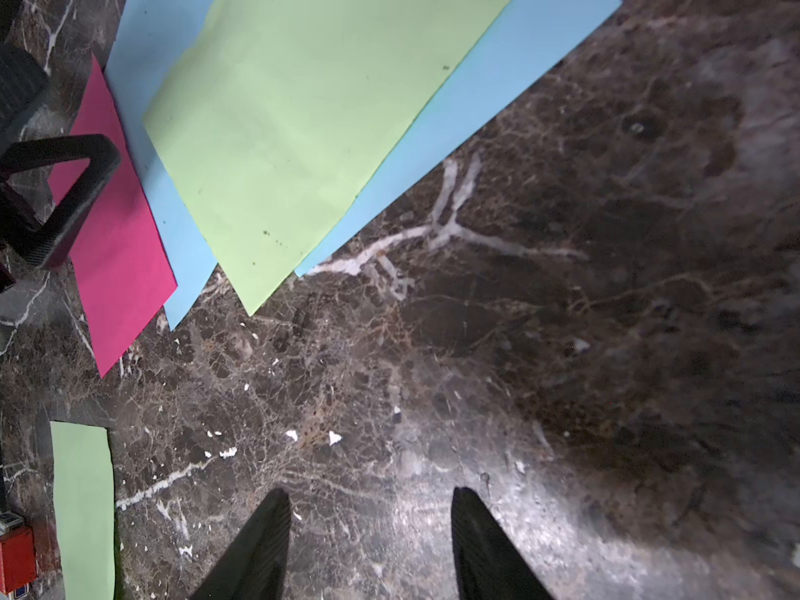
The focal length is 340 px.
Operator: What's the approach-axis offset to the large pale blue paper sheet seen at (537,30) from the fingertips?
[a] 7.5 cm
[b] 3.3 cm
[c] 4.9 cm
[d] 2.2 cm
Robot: a
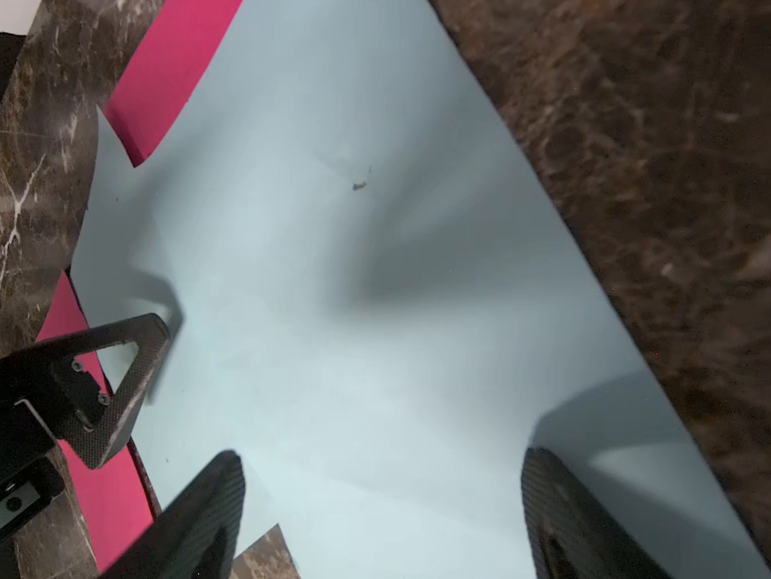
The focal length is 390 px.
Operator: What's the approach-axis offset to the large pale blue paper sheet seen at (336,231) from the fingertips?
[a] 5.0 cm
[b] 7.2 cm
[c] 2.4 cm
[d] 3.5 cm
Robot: a
